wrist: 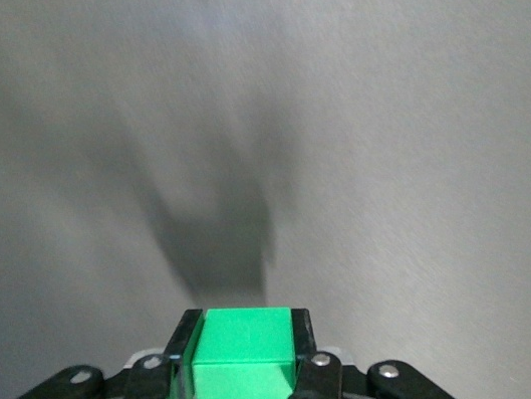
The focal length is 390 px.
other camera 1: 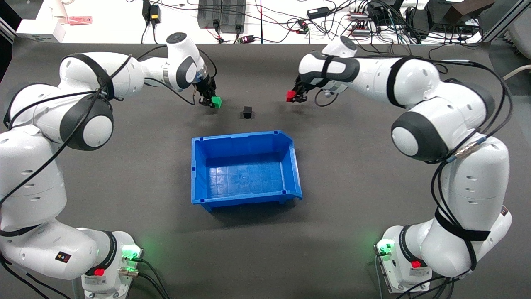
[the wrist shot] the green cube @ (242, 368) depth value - 12.5 centimetres
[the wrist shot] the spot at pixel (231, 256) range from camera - 19.0 centimetres
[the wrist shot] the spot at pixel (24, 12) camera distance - 15.5 centimetres
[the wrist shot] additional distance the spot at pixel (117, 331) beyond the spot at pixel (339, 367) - 9.1 centimetres
